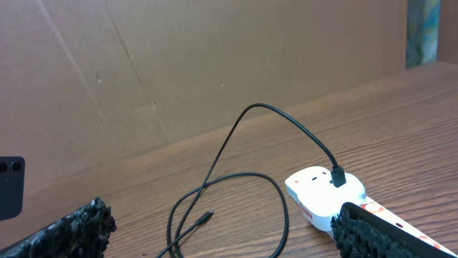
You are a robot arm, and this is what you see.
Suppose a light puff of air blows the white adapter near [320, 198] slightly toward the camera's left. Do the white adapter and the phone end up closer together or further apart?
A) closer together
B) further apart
A
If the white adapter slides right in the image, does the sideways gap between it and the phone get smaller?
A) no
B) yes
A
